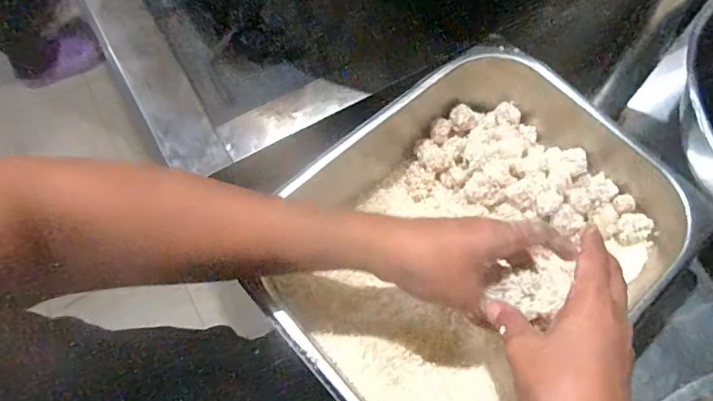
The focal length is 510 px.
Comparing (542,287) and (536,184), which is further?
(536,184)

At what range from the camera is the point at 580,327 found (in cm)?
27.6

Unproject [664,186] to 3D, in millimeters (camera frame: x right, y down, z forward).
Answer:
(271, -12, 429)

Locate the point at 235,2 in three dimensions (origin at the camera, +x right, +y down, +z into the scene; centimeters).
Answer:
(-14.1, -23.6, 63.3)

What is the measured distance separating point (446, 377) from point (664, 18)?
1.147 feet

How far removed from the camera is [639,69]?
0.470 metres

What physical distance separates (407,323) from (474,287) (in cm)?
8.9

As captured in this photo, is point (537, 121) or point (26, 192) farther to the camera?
point (537, 121)

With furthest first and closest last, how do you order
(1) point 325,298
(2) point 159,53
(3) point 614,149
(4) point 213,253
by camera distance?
(2) point 159,53, (3) point 614,149, (1) point 325,298, (4) point 213,253

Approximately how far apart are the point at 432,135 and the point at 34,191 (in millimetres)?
317

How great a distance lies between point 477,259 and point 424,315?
92 mm

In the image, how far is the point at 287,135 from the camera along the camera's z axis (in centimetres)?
58.0

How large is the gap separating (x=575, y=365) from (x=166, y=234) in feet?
0.806

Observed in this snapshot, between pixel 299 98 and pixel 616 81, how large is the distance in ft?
1.104

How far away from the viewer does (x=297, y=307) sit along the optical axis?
39.7 centimetres

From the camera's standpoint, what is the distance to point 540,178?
45.2 centimetres

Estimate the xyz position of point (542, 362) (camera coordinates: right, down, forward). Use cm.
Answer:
(10.3, 9.0, 27.4)

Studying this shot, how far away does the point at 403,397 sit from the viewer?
0.371 m

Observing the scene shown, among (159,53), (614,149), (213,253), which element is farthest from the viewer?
(159,53)

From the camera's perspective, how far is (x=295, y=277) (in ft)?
1.358

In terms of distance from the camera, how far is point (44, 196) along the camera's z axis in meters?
0.294

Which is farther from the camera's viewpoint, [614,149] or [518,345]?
[614,149]

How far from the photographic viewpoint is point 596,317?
0.277 metres
